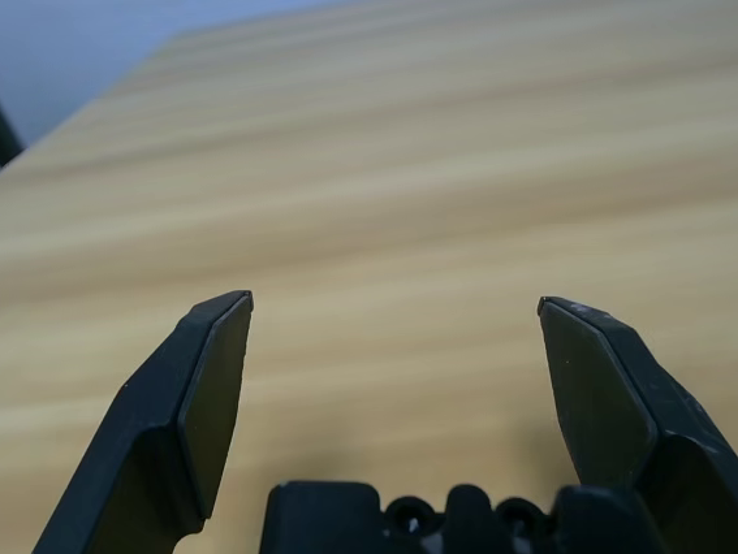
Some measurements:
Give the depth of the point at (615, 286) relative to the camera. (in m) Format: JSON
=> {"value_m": 0.214}
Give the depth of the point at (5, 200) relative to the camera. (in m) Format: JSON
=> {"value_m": 0.416}
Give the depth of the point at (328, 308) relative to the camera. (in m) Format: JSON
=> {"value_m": 0.231}
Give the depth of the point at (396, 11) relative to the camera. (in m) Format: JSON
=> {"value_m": 0.797}
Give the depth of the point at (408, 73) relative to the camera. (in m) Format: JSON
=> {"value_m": 0.530}
